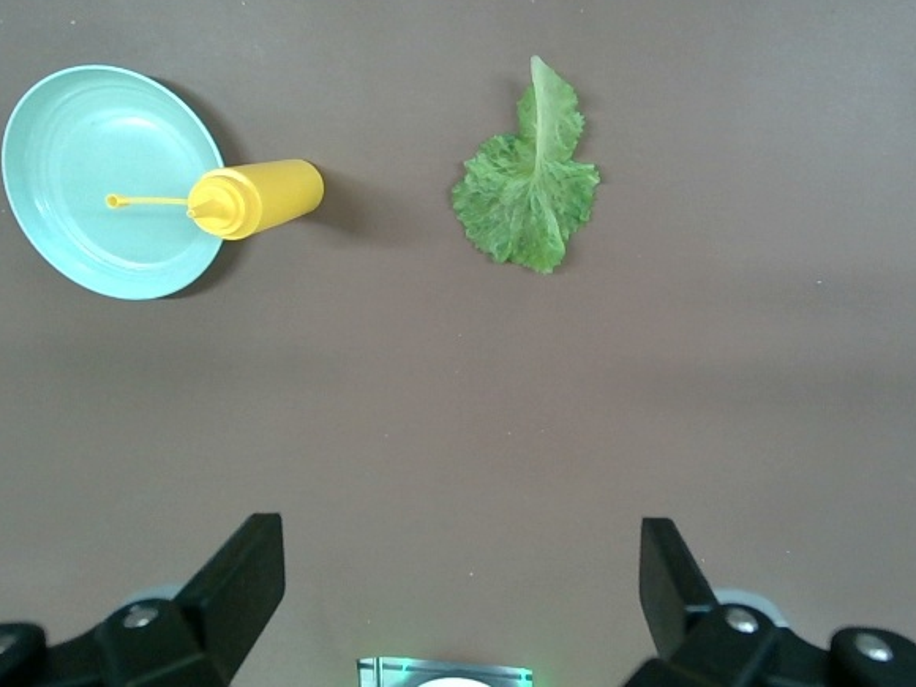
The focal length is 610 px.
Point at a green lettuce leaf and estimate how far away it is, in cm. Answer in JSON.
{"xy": [523, 198], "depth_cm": 52.0}
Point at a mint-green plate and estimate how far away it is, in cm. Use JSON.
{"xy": [95, 130], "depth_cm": 52.7}
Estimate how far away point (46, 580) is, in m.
0.674
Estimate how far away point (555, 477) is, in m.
0.608
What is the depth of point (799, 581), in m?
0.628
